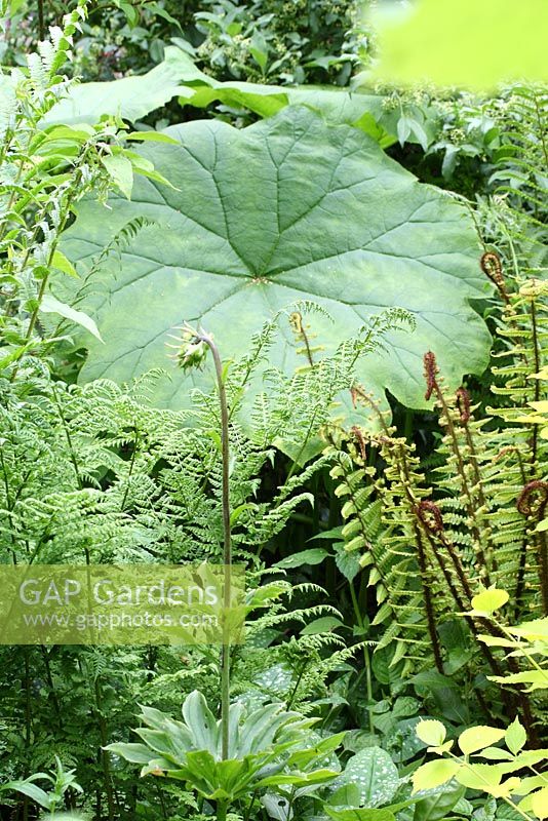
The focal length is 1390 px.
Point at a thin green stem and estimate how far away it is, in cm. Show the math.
Pixel: (226, 543)
Opposite edges: (205, 334), (218, 814)
Span in pixels = √((218 − 205)² + (814 − 334)²) = 480 px
Actual span ≈ 57.0 cm
Depth = focal length × actual span ÷ span in pixels = 1390 × 57.0 ÷ 480 = 165.1 cm
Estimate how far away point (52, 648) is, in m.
1.934
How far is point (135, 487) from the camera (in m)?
1.998
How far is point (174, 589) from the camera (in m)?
1.970
